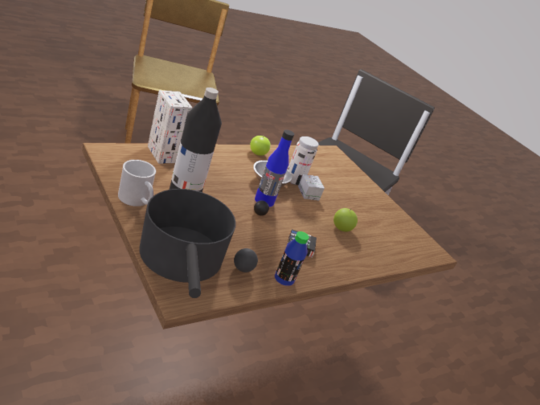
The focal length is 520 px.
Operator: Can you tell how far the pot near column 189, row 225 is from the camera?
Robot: I'd say 1.30 m.
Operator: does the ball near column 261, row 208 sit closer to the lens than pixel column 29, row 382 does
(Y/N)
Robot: Y
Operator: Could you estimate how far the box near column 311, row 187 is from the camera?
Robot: Looks like 1.58 m.
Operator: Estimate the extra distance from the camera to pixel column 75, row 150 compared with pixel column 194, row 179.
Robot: Estimated 1.41 m.
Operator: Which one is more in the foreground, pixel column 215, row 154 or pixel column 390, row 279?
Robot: Pixel column 390, row 279 is nearer.
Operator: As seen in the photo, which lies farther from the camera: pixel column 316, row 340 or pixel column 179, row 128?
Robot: My answer is pixel column 316, row 340.
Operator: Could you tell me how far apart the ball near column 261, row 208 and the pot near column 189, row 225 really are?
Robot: It comes to 0.22 m.
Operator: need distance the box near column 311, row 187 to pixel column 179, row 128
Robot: 0.43 m
